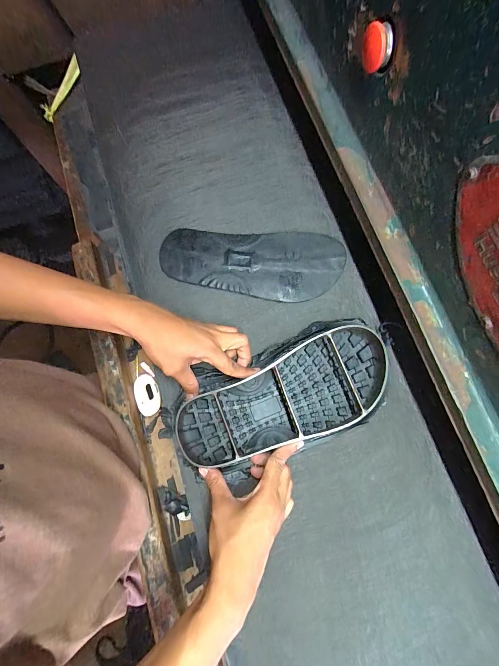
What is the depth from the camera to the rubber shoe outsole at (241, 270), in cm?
45.7
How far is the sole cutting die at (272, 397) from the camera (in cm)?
39.5
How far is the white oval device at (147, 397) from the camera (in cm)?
46.6
